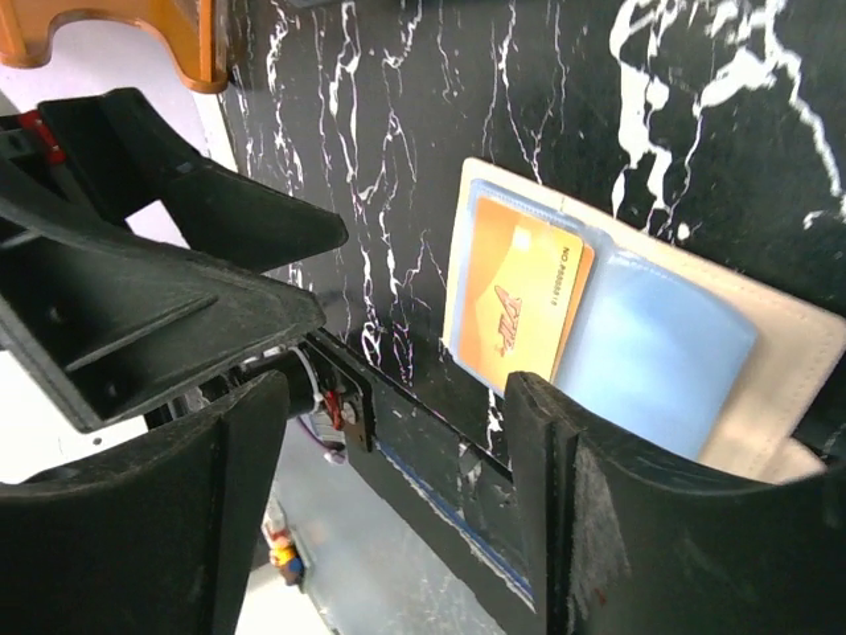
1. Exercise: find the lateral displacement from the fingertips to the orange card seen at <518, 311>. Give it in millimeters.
49 millimeters to the right
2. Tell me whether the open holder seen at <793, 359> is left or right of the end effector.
right
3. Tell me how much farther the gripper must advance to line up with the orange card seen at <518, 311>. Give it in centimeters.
around 6.1 centimeters
